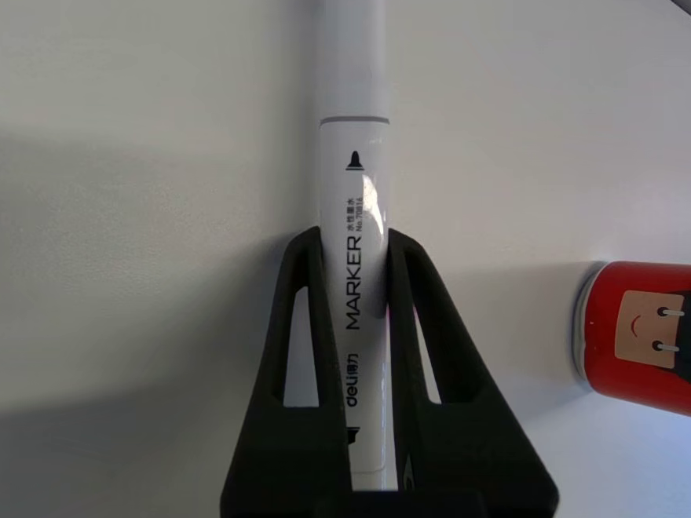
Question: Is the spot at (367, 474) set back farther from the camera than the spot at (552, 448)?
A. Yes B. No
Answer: B

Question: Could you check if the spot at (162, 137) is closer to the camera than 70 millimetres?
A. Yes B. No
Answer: B

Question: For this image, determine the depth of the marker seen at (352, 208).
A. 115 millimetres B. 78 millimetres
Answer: A

